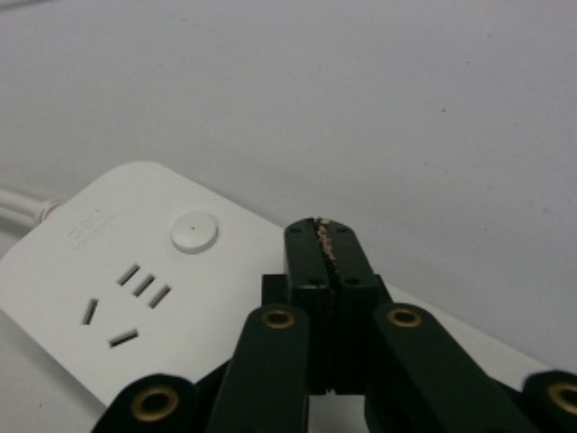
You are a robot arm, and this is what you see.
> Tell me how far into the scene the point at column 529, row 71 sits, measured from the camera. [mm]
222 millimetres.
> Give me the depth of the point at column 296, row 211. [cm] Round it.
16 centimetres.
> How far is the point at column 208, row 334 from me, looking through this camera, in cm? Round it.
10 centimetres.
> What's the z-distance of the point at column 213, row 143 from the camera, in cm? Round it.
19 centimetres.
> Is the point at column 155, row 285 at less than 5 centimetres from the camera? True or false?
False.
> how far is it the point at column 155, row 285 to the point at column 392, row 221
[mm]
96 millimetres.
